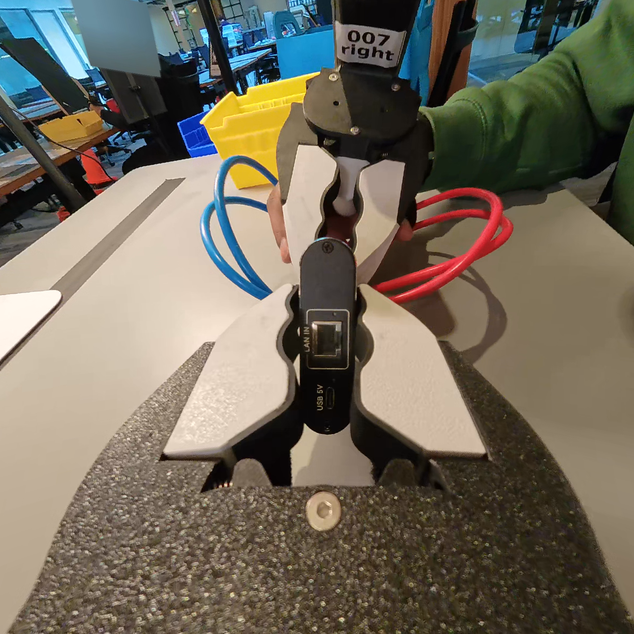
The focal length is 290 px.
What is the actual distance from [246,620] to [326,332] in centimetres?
7.9

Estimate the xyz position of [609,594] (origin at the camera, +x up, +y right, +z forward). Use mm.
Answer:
(-42, 44, 43)

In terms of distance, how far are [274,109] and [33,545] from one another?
47.5 cm

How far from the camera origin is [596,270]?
0.740ft

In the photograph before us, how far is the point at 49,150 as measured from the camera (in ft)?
5.925

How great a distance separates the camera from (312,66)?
2.624 feet

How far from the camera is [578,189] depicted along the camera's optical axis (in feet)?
1.089

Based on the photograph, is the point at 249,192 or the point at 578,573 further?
the point at 249,192

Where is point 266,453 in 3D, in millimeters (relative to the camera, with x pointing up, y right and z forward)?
(-33, -12, 71)

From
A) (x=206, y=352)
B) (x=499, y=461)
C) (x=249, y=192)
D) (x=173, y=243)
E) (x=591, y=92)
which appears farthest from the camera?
(x=249, y=192)

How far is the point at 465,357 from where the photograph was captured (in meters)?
0.198

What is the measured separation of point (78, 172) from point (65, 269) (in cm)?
200.8

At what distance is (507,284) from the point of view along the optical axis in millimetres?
235

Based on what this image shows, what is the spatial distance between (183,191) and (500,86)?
1.620 ft

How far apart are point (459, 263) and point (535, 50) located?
513.2 centimetres

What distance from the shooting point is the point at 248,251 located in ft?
1.143

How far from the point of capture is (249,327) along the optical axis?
0.327ft

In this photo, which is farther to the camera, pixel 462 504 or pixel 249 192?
pixel 249 192

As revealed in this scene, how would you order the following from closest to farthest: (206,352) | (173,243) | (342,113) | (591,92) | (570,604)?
(570,604)
(206,352)
(342,113)
(591,92)
(173,243)

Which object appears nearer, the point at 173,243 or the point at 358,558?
the point at 358,558

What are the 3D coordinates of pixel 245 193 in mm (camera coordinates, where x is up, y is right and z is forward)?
(202, -116, 477)

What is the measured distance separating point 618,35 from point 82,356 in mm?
551

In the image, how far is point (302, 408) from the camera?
0.373 feet
